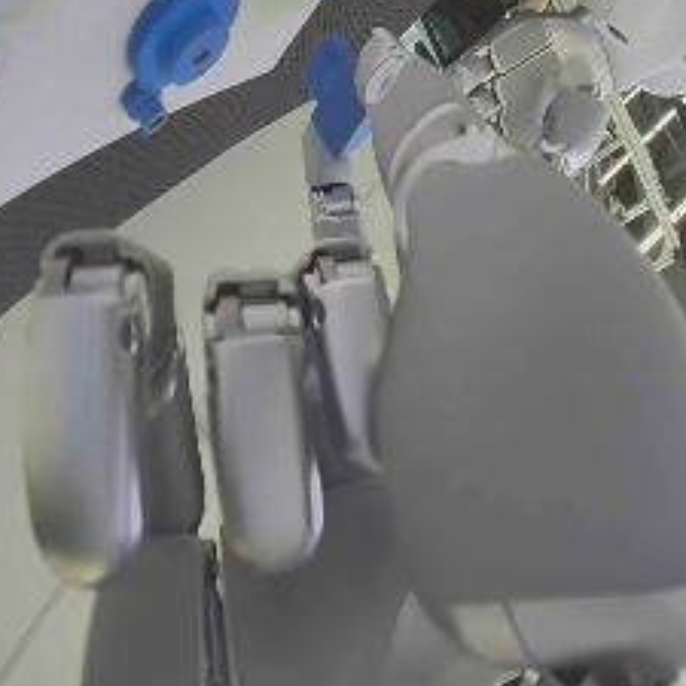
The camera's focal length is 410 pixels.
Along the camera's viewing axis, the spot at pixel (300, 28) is 0.31 metres out.
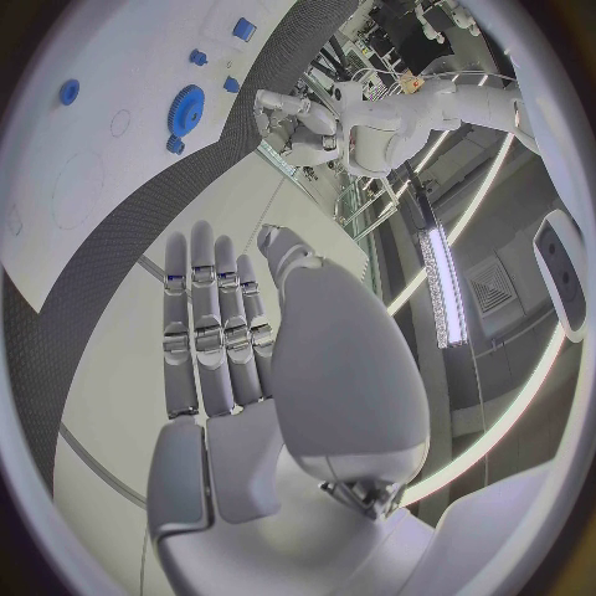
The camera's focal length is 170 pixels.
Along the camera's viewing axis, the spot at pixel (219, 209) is 1.11 metres out.
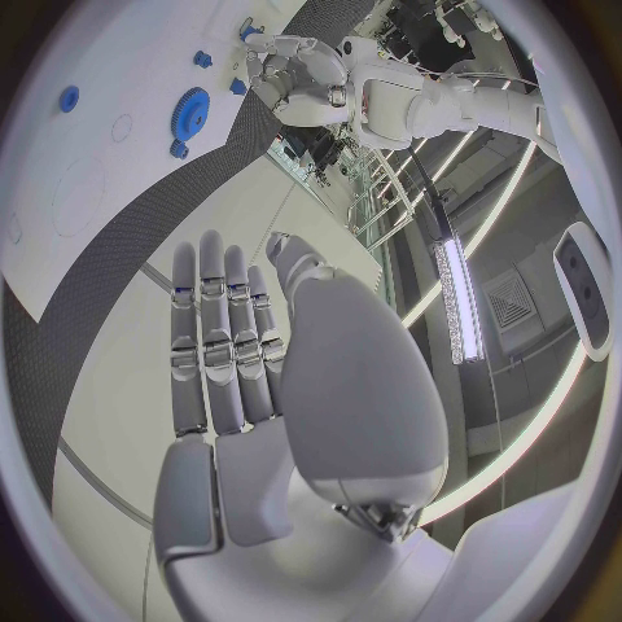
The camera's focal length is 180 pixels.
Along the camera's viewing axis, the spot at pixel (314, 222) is 1.41 metres out.
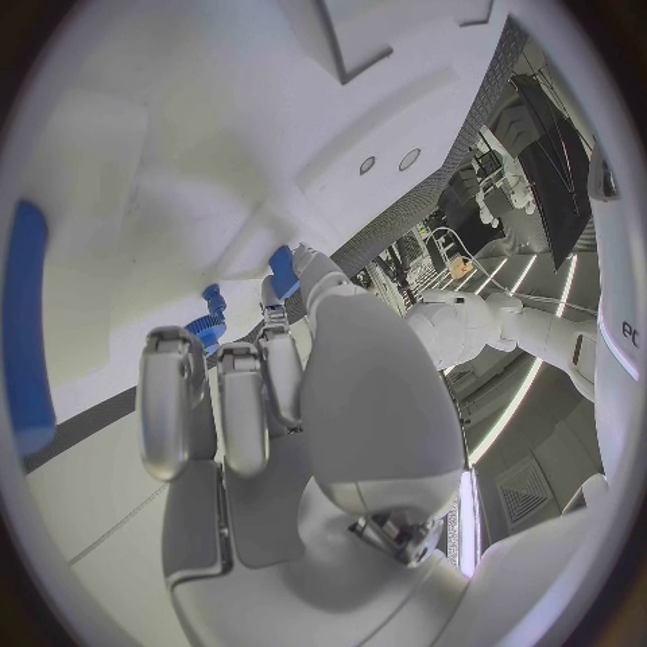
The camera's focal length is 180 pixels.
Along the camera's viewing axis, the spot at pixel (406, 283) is 0.71 metres out.
